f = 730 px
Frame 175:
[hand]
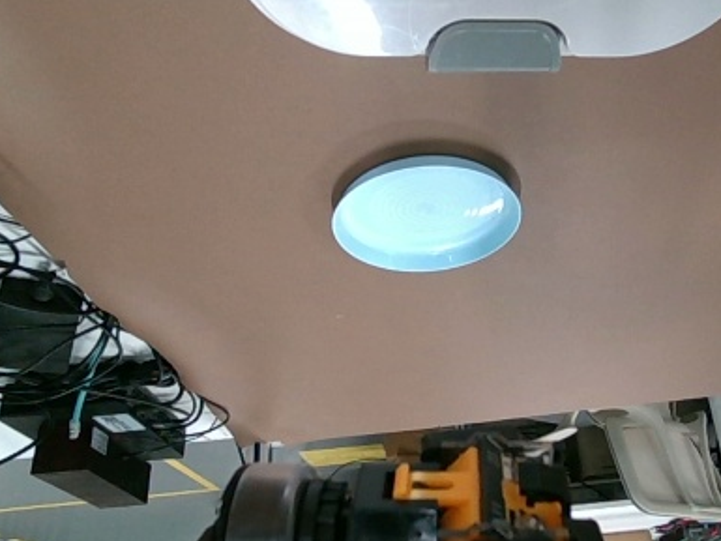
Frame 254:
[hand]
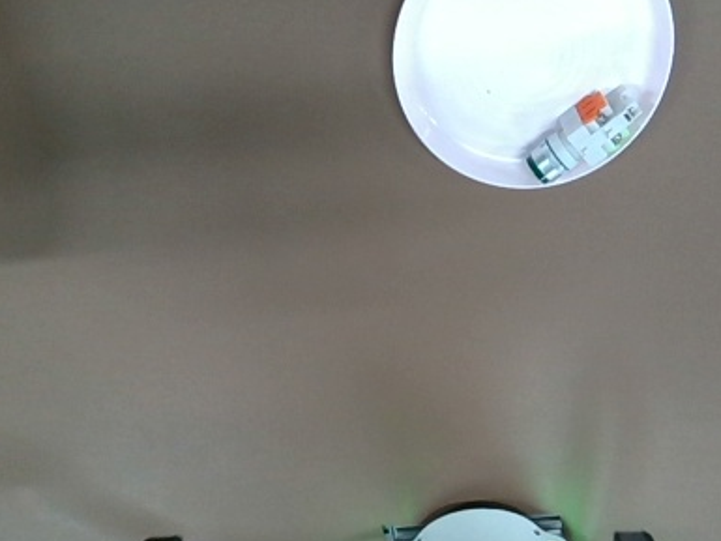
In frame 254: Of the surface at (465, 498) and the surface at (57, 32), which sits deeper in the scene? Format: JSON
{"result": "surface at (465, 498)"}
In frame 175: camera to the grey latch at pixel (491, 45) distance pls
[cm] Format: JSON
{"result_cm": 34}
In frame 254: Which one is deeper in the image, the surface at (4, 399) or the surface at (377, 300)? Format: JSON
{"result": "surface at (4, 399)"}
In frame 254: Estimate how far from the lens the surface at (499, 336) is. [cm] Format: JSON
{"result_cm": 61}
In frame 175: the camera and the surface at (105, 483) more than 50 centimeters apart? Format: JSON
{"result": true}
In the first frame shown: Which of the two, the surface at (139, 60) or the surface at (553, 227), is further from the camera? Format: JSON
{"result": "surface at (553, 227)"}
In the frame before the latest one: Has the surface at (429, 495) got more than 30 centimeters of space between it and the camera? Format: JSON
{"result": false}
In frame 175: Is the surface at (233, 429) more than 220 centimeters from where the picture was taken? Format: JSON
{"result": false}
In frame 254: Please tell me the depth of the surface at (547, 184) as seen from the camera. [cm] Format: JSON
{"result_cm": 51}
